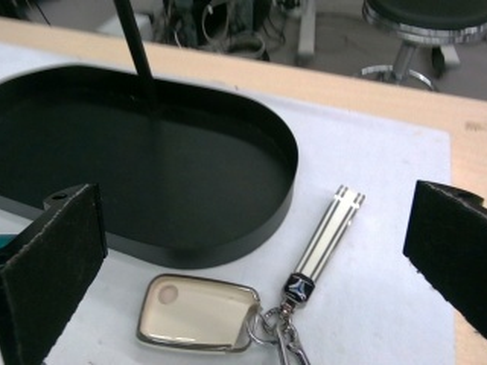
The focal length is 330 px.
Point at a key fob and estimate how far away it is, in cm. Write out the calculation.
Location: (198, 311)
Opposite edges: (144, 306), (246, 323)
Span in the image = √((246 − 144)² + (323 − 306)²) = 103 px
Actual span ≈ 5.9 cm
Distance from the camera = focal length × actual span / span in the image = 330 × 5.9 / 103 = 18.9 cm
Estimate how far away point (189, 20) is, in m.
1.54
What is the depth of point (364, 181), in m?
0.26
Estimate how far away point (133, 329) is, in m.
0.20
